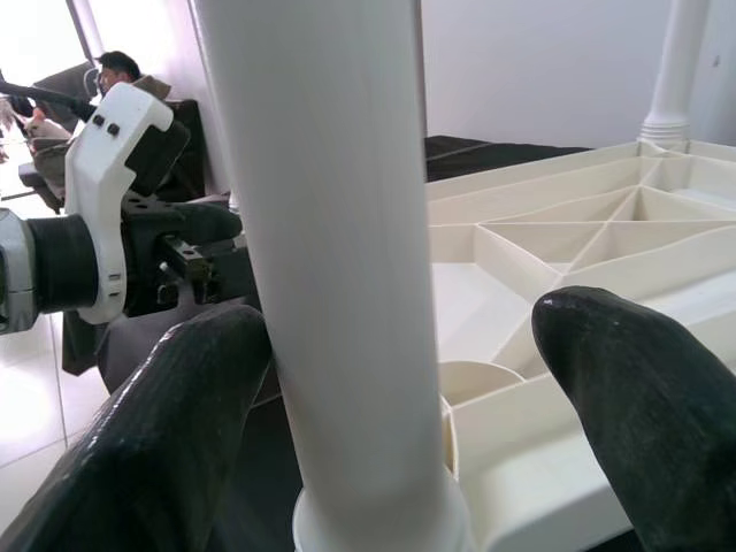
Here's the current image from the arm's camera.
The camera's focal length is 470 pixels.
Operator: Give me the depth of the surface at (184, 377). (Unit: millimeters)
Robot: approx. 67 millimetres
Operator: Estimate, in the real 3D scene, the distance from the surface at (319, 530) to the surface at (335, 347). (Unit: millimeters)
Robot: approx. 47 millimetres
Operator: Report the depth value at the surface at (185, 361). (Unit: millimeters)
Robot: approx. 69 millimetres
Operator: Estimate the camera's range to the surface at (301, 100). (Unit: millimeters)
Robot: approx. 69 millimetres
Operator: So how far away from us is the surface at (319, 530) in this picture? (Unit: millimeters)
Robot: approx. 103 millimetres
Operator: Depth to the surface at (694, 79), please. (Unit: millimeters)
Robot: approx. 447 millimetres
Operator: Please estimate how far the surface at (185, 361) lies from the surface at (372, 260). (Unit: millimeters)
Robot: approx. 33 millimetres
